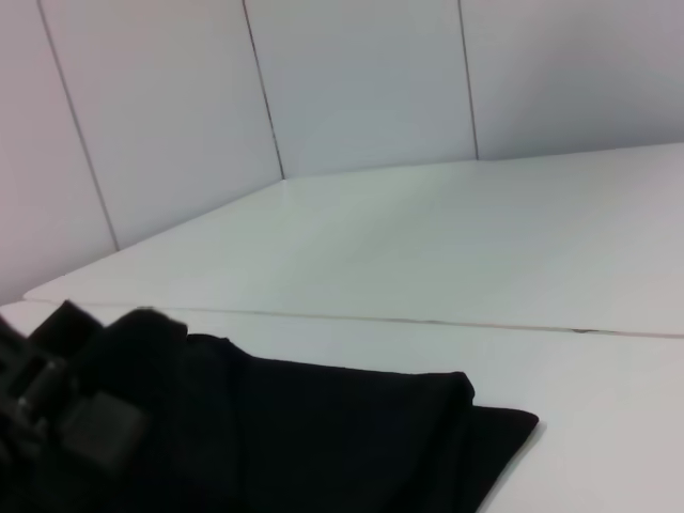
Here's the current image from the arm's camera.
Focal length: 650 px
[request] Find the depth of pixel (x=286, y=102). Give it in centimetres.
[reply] I'd say 122.0 cm.
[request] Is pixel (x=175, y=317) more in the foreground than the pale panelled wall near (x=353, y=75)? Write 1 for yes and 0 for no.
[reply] 1
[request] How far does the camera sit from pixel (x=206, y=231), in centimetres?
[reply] 100.2 cm or so.
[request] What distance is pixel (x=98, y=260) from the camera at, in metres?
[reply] Its depth is about 0.963 m.
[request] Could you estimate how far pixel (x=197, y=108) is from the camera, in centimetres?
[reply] It's about 111.0 cm away.
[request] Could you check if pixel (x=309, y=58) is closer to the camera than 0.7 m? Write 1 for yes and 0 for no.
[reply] 0
